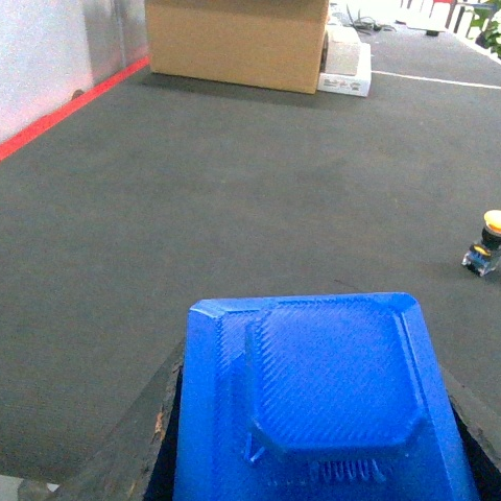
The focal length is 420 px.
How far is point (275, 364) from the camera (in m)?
0.068
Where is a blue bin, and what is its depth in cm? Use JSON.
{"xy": [314, 399], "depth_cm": 6.5}
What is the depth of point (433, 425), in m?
0.070
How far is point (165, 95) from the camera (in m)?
1.028
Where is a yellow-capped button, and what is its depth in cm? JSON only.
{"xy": [500, 221], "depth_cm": 50.2}
